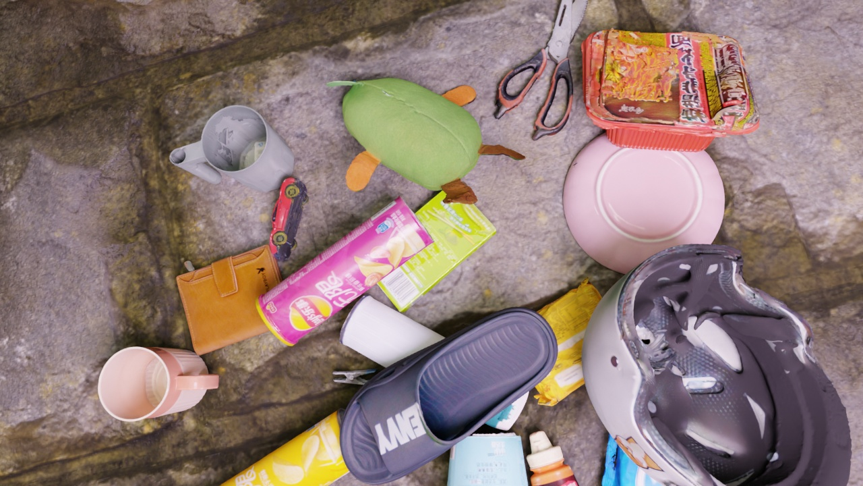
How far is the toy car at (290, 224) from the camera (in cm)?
78.7
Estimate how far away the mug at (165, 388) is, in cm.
73.9
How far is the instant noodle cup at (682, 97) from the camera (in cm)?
72.5
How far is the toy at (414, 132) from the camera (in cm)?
75.9
